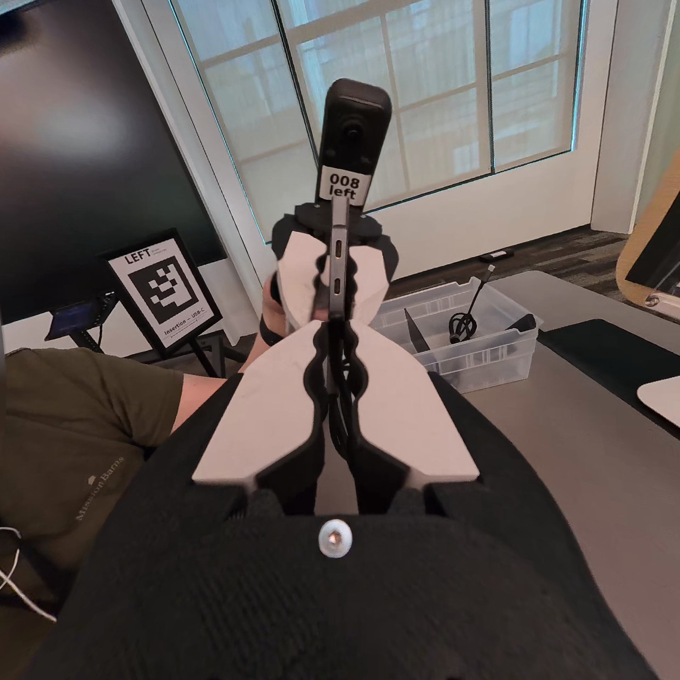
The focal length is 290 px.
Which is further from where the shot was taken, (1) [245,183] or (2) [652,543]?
(1) [245,183]

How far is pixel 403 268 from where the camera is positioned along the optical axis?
297.1 centimetres

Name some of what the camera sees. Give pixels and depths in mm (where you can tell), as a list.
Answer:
- clear bin [489, 364]
- black cable [337, 418]
- hub [338, 265]: 136 mm

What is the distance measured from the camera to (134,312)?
751 mm

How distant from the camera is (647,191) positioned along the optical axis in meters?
2.513

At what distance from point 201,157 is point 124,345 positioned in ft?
5.982

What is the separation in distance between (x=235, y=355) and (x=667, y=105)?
3.854 m

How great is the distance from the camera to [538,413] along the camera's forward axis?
37.8 centimetres

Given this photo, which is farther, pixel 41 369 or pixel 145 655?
pixel 41 369

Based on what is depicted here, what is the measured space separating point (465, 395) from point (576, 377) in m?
0.153

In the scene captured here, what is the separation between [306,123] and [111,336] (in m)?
2.570

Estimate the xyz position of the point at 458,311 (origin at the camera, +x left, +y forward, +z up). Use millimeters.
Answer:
(-241, 581, 58)

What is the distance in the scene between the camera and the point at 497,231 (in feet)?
9.357

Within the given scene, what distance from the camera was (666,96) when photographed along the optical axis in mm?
2238

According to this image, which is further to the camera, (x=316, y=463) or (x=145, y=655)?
(x=316, y=463)

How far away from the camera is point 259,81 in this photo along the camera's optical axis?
2290 mm

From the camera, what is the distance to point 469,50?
2.274 metres

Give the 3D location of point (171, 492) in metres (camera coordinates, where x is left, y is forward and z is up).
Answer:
(0.036, 0.061, -0.033)
